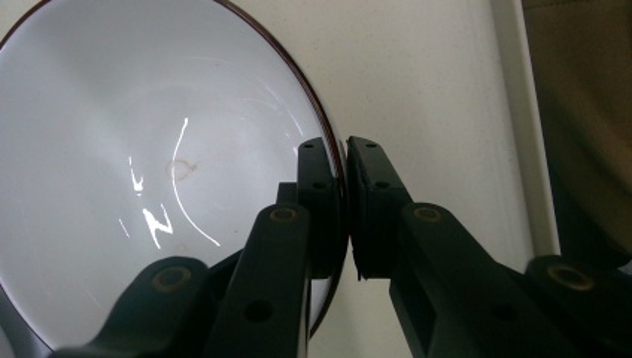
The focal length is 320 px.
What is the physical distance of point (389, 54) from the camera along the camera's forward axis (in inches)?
5.93

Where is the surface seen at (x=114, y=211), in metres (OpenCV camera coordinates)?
(-0.116, 0.018, 0.184)

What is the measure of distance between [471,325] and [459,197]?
0.123 metres

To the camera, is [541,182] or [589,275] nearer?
[589,275]

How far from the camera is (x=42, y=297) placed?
17.5 cm

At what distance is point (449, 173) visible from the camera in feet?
0.524

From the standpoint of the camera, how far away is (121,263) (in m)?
0.183

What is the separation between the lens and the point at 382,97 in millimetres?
155

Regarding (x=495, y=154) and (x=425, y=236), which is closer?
(x=425, y=236)

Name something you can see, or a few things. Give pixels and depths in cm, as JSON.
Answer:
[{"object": "white bowl", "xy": [112, 172], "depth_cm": 18.0}]

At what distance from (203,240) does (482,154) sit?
151 millimetres

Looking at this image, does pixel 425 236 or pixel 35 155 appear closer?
pixel 425 236

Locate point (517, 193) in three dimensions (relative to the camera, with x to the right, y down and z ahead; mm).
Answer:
(100, 7, 159)

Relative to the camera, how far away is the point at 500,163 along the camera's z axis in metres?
0.157

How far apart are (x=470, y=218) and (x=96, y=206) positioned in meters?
0.204

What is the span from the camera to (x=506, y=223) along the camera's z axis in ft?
0.533

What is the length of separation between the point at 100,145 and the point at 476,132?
0.643ft

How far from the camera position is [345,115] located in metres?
0.157
